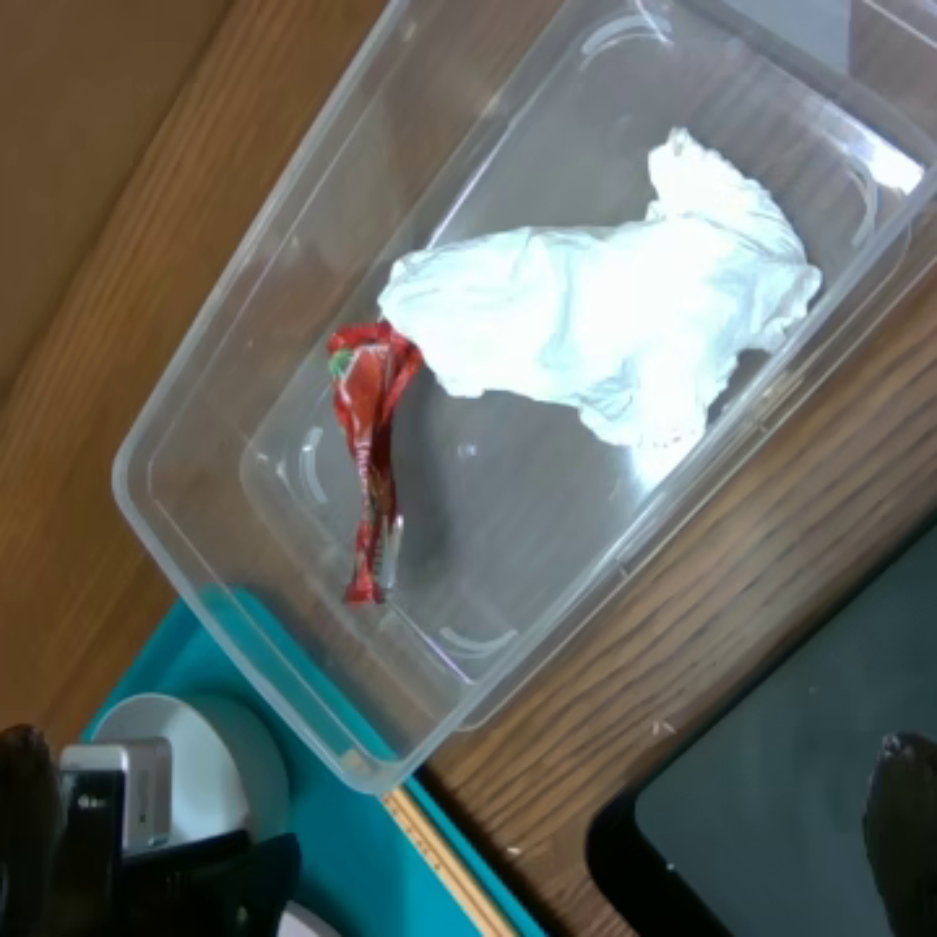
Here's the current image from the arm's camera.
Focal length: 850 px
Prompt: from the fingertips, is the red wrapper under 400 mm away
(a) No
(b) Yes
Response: b

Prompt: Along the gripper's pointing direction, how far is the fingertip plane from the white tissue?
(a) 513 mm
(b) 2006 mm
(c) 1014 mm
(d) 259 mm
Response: d

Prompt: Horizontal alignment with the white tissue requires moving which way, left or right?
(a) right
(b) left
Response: a

